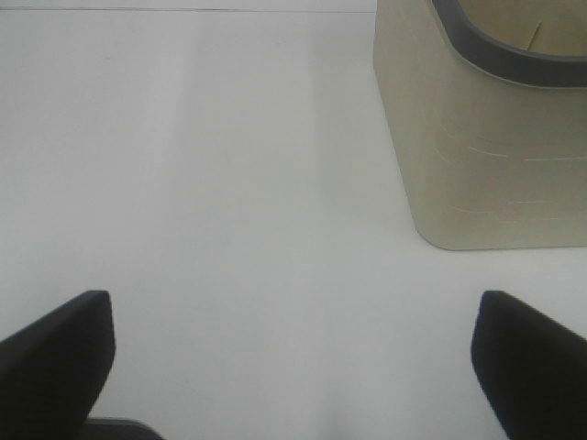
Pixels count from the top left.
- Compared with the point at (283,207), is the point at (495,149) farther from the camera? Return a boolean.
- False
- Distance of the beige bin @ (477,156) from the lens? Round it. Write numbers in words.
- Twelve inches
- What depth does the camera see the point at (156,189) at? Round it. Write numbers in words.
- Eighteen inches
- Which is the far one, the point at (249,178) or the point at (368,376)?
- The point at (249,178)
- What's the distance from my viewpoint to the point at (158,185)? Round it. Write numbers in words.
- Nineteen inches
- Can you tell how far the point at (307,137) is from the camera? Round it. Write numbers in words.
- Twenty inches
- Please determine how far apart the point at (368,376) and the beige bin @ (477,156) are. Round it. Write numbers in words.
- Seven inches
